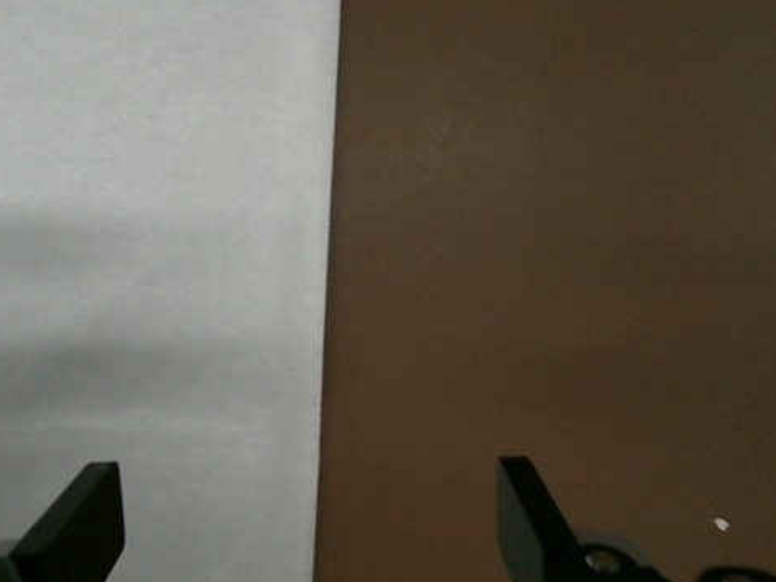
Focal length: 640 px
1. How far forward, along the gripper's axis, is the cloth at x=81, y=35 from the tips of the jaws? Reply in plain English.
Looking down the gripper's axis, the fingertips are behind the cloth by 20.0 centimeters.
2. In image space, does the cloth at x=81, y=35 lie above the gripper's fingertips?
Yes.
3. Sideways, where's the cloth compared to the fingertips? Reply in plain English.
Laterally, the cloth lies away from the gripper tips by 13.6 centimeters to the left.
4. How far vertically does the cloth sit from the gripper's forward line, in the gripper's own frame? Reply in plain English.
The end-effector-frame vertical offset from the gripper line to the cloth comes out to 14.7 centimeters up.
